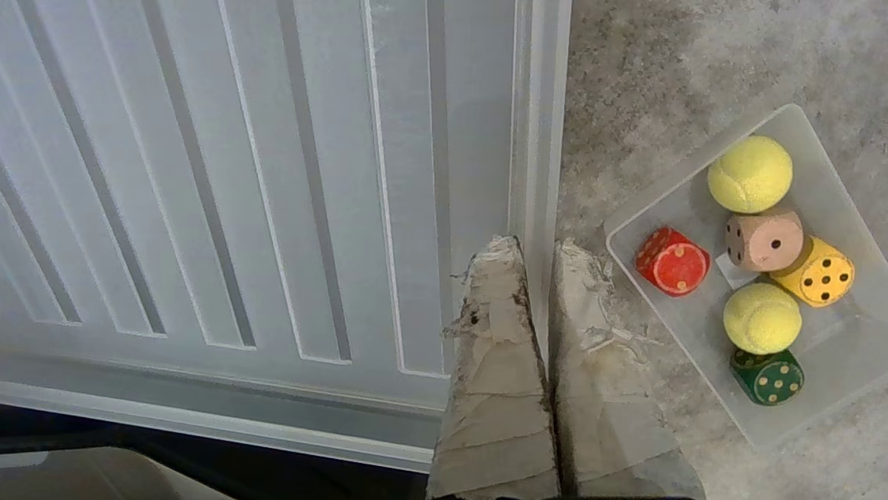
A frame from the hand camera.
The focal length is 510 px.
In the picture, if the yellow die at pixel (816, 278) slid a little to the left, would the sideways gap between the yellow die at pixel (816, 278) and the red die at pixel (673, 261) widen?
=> no
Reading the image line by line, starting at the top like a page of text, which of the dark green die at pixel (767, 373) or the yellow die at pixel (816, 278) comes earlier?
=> the yellow die
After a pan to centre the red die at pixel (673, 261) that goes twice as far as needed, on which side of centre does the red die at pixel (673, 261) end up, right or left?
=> left
